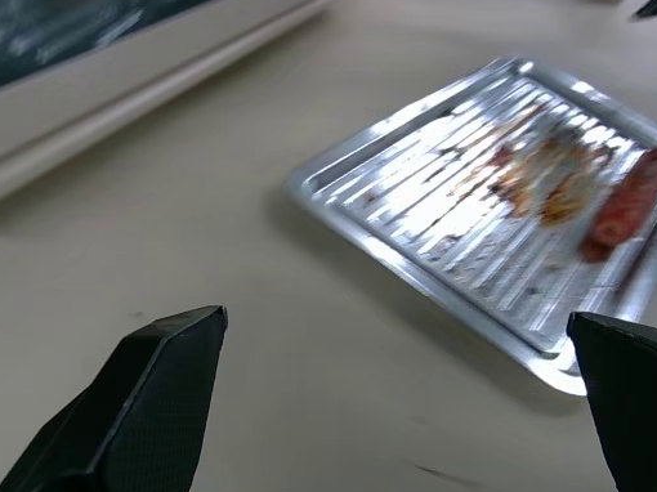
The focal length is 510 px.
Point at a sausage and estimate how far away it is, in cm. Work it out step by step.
Position in the image: (625, 213)
Edges: (619, 185), (652, 208)
Size in the image = sqrt((652 - 619)**2 + (208 - 185)**2) = 40 px
Physical size ~ 1.9 cm
Depth = focal length * physical size / size in the image = 510 * 1.9 / 40 = 24.2 cm
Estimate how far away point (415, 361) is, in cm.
16.7
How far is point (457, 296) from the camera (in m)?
0.189
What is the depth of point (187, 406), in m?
0.079
